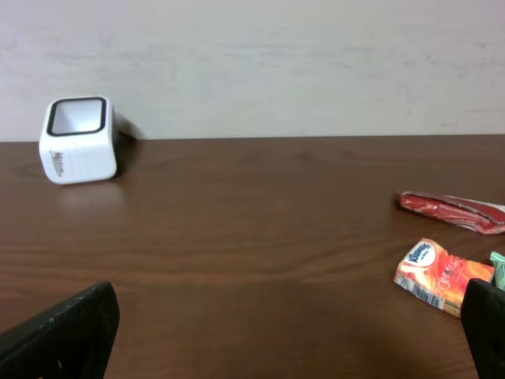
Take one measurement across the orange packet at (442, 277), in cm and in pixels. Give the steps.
Actual size ≈ 5.0 cm
Edges: (430, 304), (452, 255)
Apparent size = √((452 − 430)² + (304 − 255)²) = 54 px
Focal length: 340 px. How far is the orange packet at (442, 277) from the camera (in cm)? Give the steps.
Depth = focal length × actual size / apparent size = 340 × 5.0 / 54 = 31.5 cm
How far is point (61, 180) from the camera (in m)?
0.46
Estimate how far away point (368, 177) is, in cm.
50.5
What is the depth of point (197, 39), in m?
0.53
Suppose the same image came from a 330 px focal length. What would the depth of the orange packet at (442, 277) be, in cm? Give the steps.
Depth = focal length × actual size / apparent size = 330 × 5.0 / 54 = 30.6 cm
